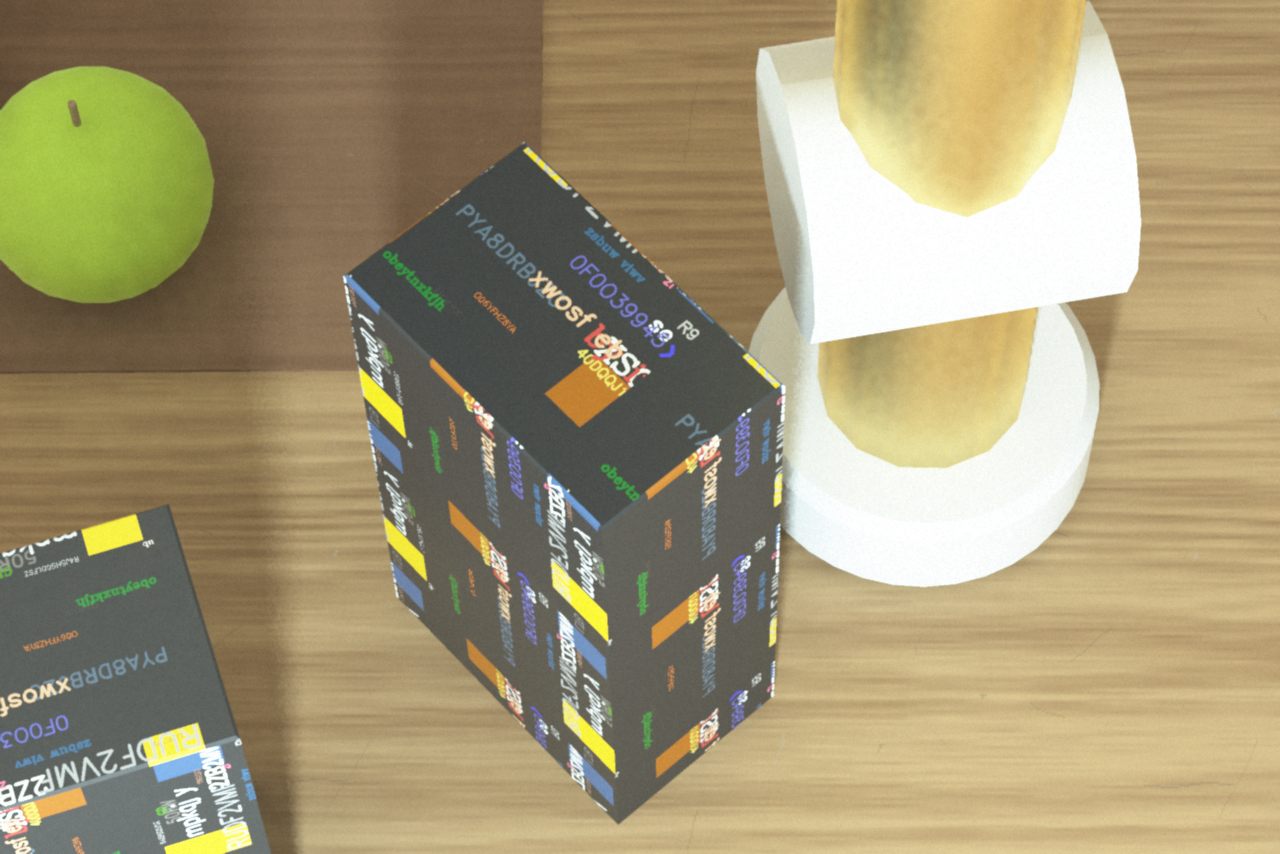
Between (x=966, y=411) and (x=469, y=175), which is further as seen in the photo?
(x=469, y=175)

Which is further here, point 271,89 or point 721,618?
point 271,89

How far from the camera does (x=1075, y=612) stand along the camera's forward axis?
103.8 centimetres

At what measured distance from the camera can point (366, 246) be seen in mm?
1102

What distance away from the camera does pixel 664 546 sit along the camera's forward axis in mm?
889

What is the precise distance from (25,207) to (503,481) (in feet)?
0.735

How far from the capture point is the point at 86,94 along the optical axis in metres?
1.053

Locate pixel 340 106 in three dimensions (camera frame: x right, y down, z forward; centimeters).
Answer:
(-9.3, -10.0, 112.7)

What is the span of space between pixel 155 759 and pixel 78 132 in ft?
0.870

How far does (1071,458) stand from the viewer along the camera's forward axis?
1.025 meters

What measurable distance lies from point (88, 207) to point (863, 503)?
23.9cm

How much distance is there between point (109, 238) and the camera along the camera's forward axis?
1.046 metres

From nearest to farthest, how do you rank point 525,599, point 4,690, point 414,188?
point 4,690 < point 525,599 < point 414,188

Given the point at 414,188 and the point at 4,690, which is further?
the point at 414,188

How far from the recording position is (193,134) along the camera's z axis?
3.499ft

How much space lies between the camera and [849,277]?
911 millimetres

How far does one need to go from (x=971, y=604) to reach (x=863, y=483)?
0.169ft

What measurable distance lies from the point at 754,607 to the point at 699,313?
11.3cm

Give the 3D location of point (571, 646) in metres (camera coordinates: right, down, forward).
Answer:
(-0.018, 0.057, 0.934)

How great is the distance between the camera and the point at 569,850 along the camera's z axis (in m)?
1.005

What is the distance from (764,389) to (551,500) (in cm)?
5.8

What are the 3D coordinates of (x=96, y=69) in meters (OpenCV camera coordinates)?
(-0.160, -0.106, 1.067)

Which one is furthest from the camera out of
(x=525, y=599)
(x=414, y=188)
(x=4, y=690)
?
(x=414, y=188)
